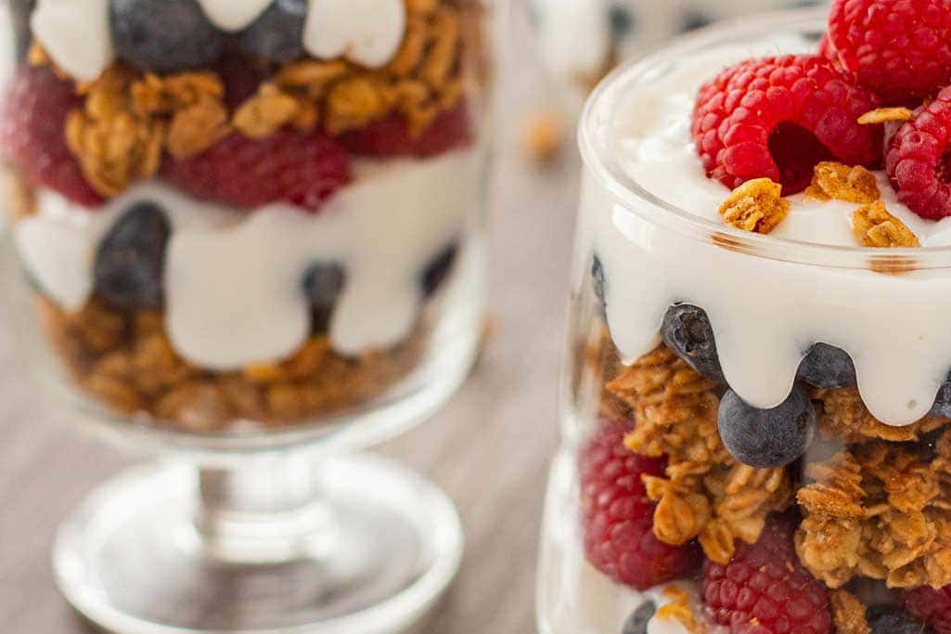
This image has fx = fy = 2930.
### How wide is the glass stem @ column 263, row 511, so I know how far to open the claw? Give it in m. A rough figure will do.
Side to side, the width of the glass stem @ column 263, row 511 is about 0.02 metres.

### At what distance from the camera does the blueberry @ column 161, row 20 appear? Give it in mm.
Along the camera's viewing axis, the blueberry @ column 161, row 20 is 363 millimetres out.

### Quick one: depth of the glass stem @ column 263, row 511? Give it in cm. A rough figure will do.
The camera sees the glass stem @ column 263, row 511 at a depth of 43 centimetres.

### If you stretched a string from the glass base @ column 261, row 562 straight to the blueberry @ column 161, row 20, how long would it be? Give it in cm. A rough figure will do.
The vector from the glass base @ column 261, row 562 to the blueberry @ column 161, row 20 has a length of 10 centimetres.

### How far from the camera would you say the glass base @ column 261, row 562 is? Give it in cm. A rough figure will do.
The range from the camera to the glass base @ column 261, row 562 is 43 centimetres.

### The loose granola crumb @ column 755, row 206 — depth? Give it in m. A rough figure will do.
The camera sees the loose granola crumb @ column 755, row 206 at a depth of 0.31 metres.

